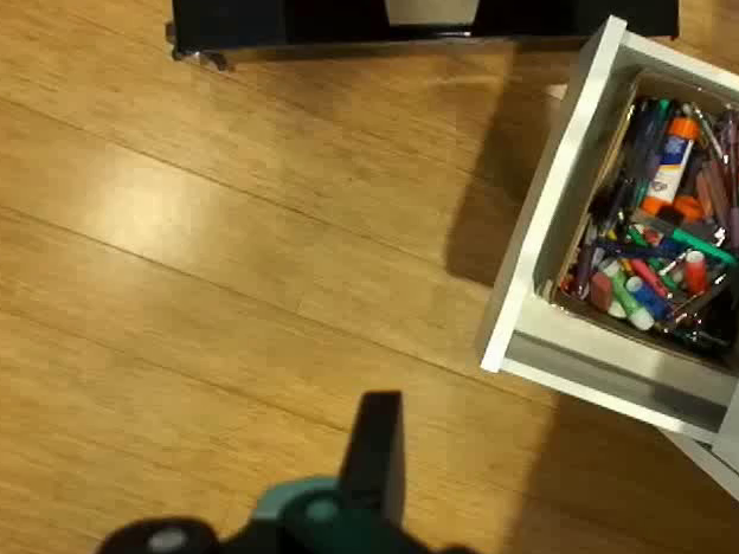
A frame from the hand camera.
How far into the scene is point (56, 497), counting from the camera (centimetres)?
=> 124 cm.
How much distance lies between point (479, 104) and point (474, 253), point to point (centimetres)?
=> 20 cm.
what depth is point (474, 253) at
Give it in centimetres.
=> 120 cm.
